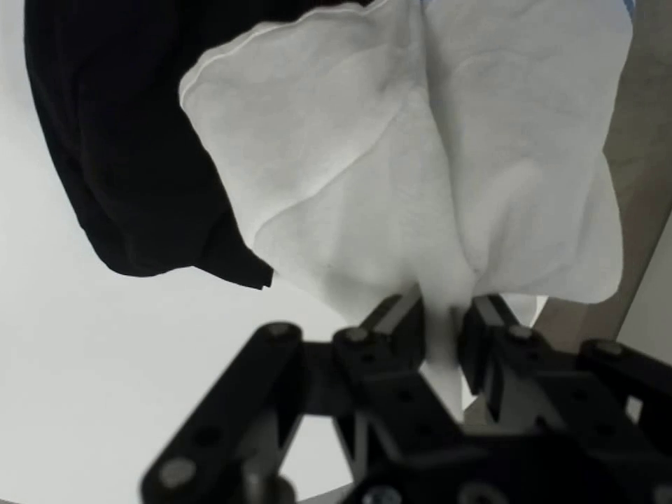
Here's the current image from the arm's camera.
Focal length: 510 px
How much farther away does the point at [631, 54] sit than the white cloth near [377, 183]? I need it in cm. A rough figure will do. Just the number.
102
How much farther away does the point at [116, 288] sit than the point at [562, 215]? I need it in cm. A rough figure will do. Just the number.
36
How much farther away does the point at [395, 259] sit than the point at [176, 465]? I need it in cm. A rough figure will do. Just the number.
7
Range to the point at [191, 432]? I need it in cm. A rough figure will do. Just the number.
9
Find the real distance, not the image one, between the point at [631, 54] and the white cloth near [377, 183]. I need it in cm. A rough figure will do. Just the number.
130
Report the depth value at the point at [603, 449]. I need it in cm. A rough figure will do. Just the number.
8
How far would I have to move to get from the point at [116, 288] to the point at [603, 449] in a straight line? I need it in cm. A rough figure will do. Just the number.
51
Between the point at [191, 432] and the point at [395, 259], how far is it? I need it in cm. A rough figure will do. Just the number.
8
